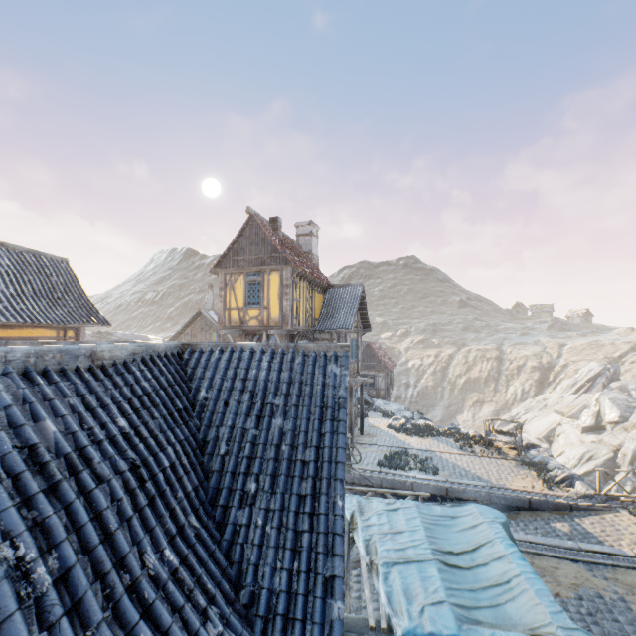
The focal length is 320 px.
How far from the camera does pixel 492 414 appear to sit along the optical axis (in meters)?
49.8

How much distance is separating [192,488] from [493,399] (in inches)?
2333

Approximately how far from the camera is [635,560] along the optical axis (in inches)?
368

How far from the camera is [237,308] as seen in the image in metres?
16.3

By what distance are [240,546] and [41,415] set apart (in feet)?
8.26

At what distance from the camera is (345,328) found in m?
18.3

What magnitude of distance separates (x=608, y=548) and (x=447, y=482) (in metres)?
5.48

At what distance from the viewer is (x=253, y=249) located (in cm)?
1636

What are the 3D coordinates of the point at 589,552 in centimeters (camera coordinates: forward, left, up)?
(972, -831, -715)

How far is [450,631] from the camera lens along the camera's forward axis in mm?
3758

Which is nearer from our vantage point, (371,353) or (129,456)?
(129,456)

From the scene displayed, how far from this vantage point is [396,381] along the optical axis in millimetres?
62719

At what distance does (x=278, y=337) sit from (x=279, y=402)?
11.3 metres

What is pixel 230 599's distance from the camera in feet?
10.7

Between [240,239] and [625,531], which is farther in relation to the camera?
[240,239]

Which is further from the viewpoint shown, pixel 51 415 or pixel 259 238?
pixel 259 238

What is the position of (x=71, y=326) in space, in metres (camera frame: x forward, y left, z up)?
(12.50, 9.71, -0.33)

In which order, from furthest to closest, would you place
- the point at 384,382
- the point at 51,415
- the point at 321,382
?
the point at 384,382 > the point at 321,382 > the point at 51,415

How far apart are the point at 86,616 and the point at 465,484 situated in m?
15.3

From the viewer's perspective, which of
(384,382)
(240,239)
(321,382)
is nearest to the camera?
(321,382)

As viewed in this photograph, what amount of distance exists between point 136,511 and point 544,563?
1173cm

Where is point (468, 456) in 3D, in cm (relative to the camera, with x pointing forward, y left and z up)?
(1764, -835, -769)

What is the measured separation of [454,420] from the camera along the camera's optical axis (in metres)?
50.7
